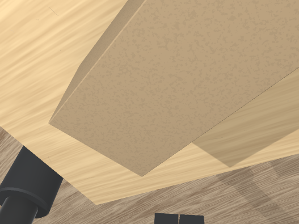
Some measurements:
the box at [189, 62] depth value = 21 centimetres.
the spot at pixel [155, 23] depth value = 19 centimetres.
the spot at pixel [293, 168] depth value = 129 centimetres.
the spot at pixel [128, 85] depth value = 22 centimetres.
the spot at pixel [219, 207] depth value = 155 centimetres.
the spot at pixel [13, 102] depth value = 38 centimetres.
